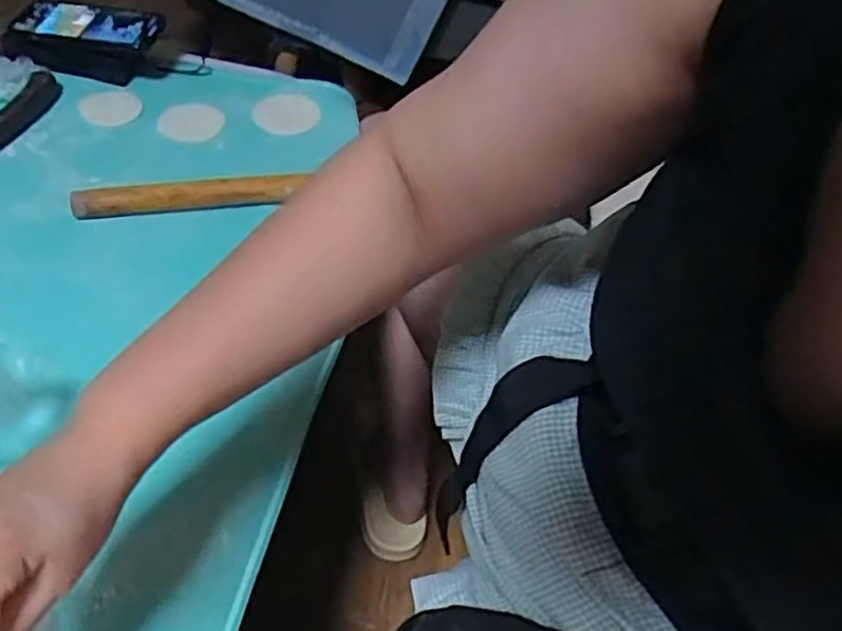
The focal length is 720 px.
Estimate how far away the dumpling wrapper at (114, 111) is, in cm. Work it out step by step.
Edges: (79, 112), (142, 105)
True span ~ 7.1 cm
Span in pixels = sqrt((142 - 79)**2 + (112 - 105)**2) = 63 px
Distance from the camera = focal length * true span / span in pixels = 720 * 7.1 / 63 = 81.1 cm
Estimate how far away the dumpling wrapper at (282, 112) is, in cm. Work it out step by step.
Edges: (251, 114), (320, 114)
True span ~ 7.6 cm
Span in pixels = 320 - 251 = 69 px
Distance from the camera = focal length * true span / span in pixels = 720 * 7.6 / 69 = 79.3 cm
